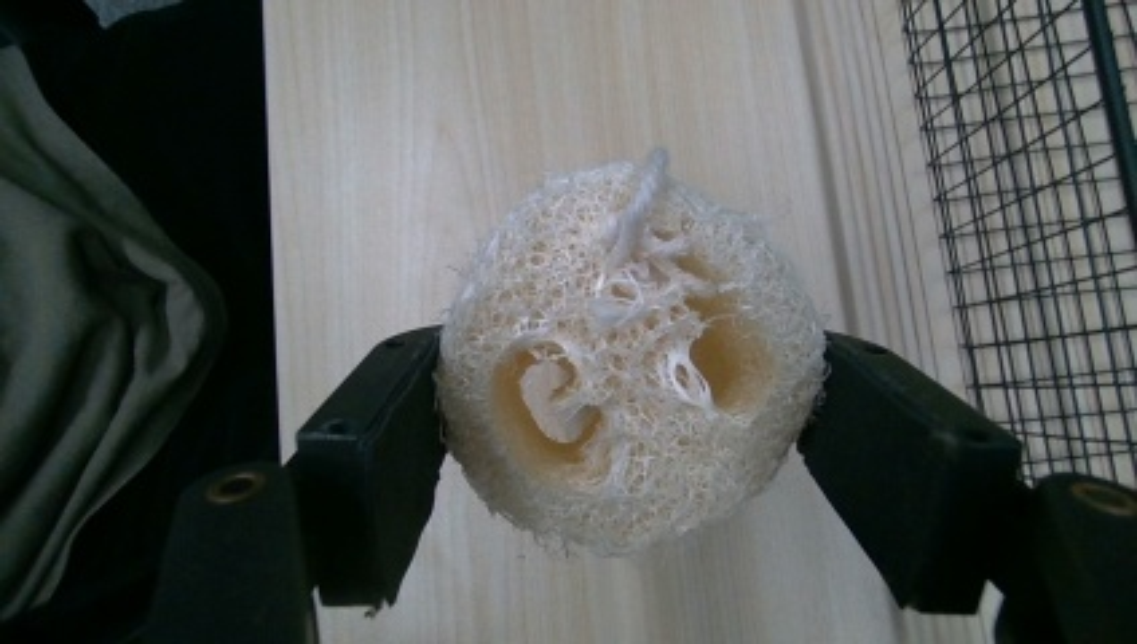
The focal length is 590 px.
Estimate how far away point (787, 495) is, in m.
0.202
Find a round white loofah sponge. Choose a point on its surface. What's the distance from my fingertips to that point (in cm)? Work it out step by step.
Where the fingertips would meet: pixel (613, 355), depth ≈ 11.2 cm
Round white loofah sponge: pixel (634, 366), depth ≈ 8.0 cm
Ahead = object depth − fingertip depth = 8.0 − 11.2 = -3.2 cm
Right of the fingertips ≈ 0.0 cm
Down from the fingertips ≈ 0.0 cm
Distance = √(ahead² + right² + down²) = √((-3.2)² + 0.0² + 0.0²) = 3.2 cm
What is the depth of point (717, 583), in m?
0.200
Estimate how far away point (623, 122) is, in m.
0.220
